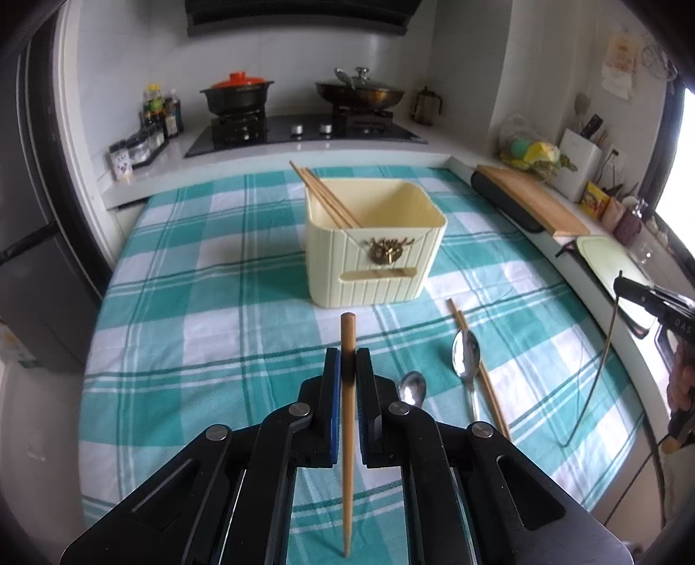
### Which one's further back, pixel (x=436, y=186) or pixel (x=206, y=406)? Return JSON.
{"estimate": "pixel (x=436, y=186)"}

### What depth would a depth sensor at the camera report for pixel (x=189, y=198)? I need it in cm. Return JSON.
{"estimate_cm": 52.9}

### Compare the depth of pixel (x=202, y=320) and pixel (x=230, y=163); which is closer to the camera? Return JSON.
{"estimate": "pixel (x=202, y=320)"}

### What's the as-the-crow-flies distance from pixel (x=202, y=320) to pixel (x=436, y=186)? I need it in cm. Return JSON.
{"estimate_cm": 63.3}

